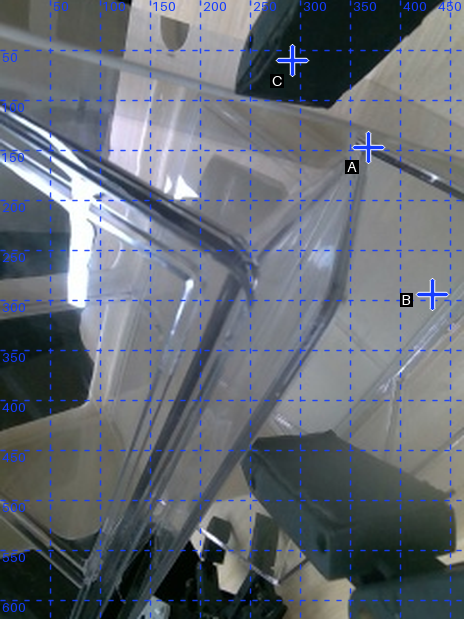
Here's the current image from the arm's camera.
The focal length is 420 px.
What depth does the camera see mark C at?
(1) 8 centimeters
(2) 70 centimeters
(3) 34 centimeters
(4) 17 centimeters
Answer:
(1)
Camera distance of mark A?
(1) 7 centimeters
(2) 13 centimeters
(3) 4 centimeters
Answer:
(2)
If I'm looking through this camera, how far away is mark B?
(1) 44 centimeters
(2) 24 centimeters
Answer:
(2)
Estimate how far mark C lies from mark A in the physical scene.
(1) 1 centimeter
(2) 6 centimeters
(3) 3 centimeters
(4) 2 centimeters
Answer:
(2)
